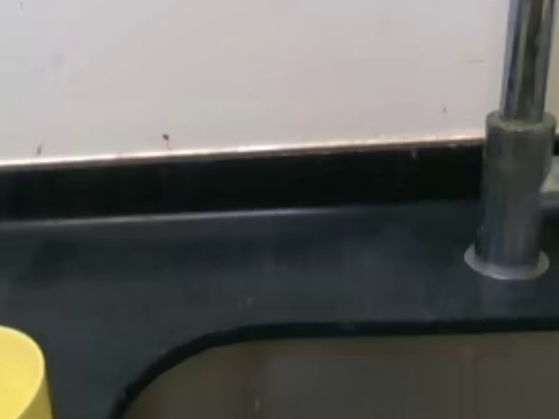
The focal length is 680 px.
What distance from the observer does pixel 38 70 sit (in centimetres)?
46.9

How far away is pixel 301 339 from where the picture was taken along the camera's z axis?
1.201 feet

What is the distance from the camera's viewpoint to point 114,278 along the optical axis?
0.433m

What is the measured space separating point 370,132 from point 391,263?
11.0 cm

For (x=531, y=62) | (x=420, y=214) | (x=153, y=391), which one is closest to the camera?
(x=153, y=391)

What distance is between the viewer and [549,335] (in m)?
0.367

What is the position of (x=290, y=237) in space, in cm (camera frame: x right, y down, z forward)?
(0.7, 1.9, 46.4)

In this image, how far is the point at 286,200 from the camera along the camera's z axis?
1.622ft

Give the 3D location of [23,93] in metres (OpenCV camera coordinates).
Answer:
(-0.187, -0.085, 0.477)

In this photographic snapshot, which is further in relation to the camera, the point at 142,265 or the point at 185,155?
the point at 185,155

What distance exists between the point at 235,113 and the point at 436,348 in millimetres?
218

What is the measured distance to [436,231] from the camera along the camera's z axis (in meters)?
0.456

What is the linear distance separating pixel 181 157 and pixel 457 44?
0.203 m

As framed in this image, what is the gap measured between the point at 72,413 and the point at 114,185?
20.5 centimetres

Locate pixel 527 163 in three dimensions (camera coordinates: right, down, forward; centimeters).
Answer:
(13.4, -2.5, 38.1)

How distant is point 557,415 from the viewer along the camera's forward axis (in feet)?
1.213

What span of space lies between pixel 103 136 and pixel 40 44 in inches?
3.10

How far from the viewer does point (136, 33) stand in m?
0.458

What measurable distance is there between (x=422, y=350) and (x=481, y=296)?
0.053 metres

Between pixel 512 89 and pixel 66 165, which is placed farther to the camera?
pixel 66 165

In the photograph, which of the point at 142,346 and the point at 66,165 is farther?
the point at 66,165

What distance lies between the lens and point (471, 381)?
363 mm

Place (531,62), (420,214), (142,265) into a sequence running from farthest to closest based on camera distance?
1. (420,214)
2. (142,265)
3. (531,62)
